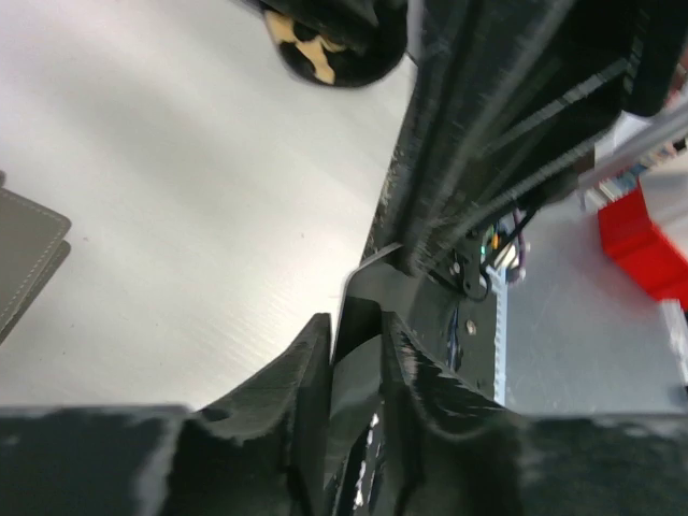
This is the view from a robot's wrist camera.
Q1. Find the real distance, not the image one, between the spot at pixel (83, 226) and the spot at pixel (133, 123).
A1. ~8.6 cm

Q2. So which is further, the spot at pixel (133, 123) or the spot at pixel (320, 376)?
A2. The spot at pixel (133, 123)

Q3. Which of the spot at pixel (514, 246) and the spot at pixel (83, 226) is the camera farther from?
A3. The spot at pixel (514, 246)

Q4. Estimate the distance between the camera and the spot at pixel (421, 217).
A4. ~12.4 cm

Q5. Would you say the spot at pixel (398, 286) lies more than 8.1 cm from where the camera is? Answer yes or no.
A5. Yes

